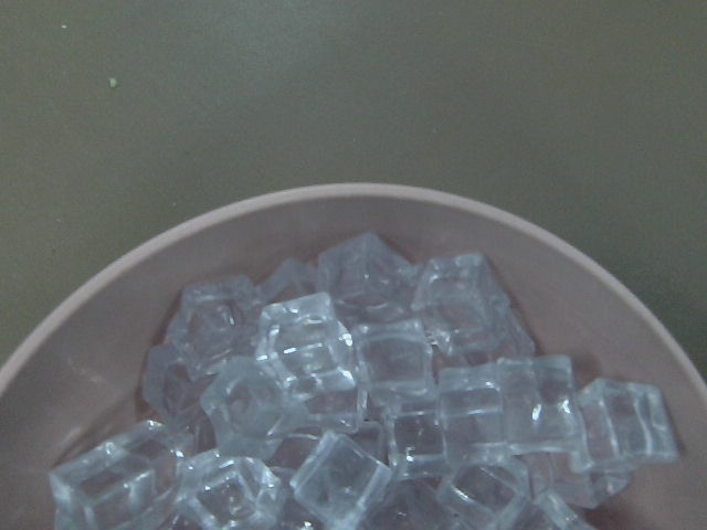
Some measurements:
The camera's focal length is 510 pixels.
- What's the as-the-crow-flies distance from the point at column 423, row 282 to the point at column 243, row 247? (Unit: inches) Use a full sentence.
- distance from the point at column 423, row 282 to the point at column 243, row 247 is roughly 2.3 inches
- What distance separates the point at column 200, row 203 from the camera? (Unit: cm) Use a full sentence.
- In this image, the depth of the point at column 200, row 203 is roughly 22.6 centimeters.
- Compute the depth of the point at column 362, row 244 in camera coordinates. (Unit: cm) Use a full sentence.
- Relative to the camera, the point at column 362, row 244 sits at a depth of 15.8 centimeters.
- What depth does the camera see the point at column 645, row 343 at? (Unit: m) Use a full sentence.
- The range from the camera to the point at column 645, row 343 is 0.145 meters.
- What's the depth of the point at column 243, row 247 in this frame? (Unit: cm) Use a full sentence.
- The point at column 243, row 247 is at a depth of 14.3 centimeters.
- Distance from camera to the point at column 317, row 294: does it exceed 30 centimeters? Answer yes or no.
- no
